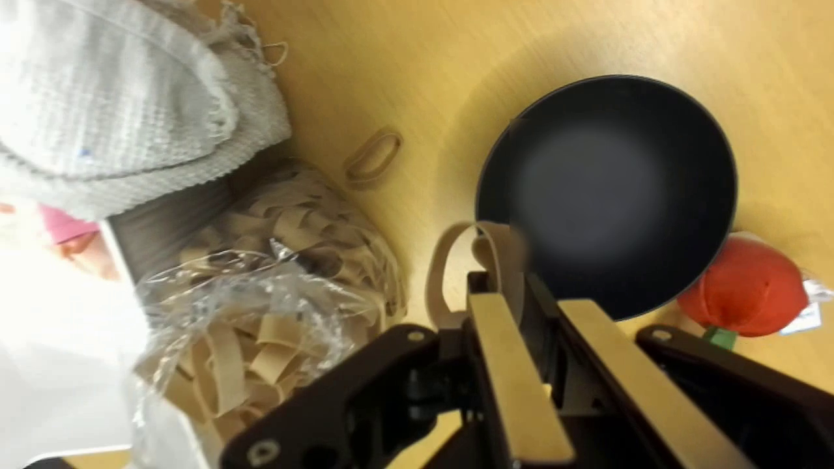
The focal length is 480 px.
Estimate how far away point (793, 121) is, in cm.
35.4
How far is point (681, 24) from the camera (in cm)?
33.8
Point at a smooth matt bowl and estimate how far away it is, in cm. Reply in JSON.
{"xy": [600, 195], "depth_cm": 38.0}
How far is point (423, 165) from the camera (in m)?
0.39
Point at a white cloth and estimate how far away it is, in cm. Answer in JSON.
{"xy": [118, 104], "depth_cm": 22.8}
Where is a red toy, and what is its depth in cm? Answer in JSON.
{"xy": [746, 287], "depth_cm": 33.8}
